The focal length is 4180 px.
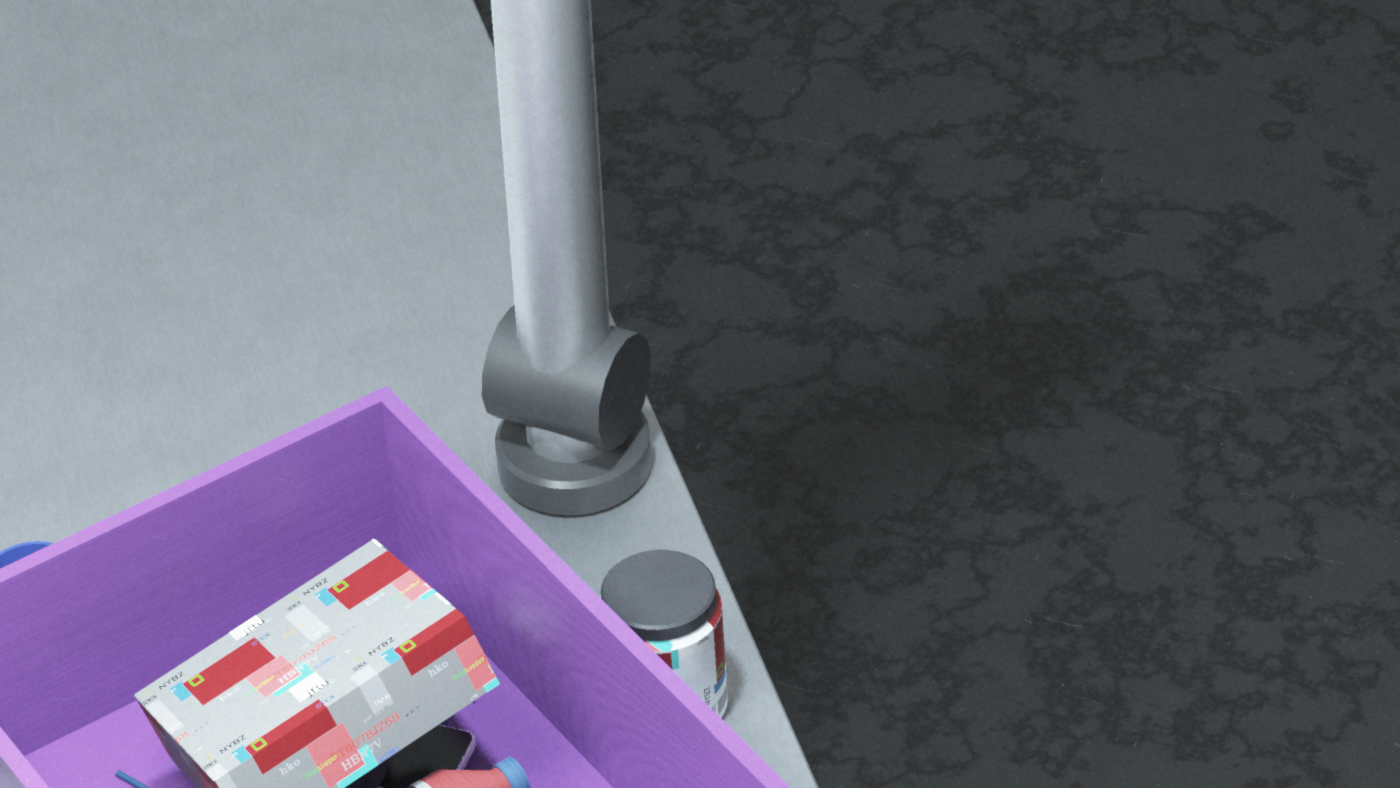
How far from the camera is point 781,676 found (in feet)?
13.787

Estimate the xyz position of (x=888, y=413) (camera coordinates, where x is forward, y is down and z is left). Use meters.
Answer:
(4.494, 0.021, -0.203)

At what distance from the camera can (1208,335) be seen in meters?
4.565

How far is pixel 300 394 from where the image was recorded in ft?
10.801

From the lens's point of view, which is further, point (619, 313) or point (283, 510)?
point (619, 313)

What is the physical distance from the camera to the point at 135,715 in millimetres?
3029

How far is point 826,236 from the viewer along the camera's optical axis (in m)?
4.726

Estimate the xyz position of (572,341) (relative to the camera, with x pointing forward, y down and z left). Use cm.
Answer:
(308.8, -3.9, 9.4)

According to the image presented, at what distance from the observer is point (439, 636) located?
279.9cm

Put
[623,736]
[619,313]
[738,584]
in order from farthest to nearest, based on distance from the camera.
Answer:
[619,313] → [738,584] → [623,736]

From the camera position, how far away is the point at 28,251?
11.301 ft

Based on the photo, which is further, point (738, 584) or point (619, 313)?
point (619, 313)

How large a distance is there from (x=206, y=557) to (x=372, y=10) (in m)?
0.815

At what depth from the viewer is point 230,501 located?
9.800 feet

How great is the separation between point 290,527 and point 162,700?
0.713ft

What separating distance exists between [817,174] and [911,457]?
1.638 feet

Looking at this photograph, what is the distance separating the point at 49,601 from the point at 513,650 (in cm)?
33.3
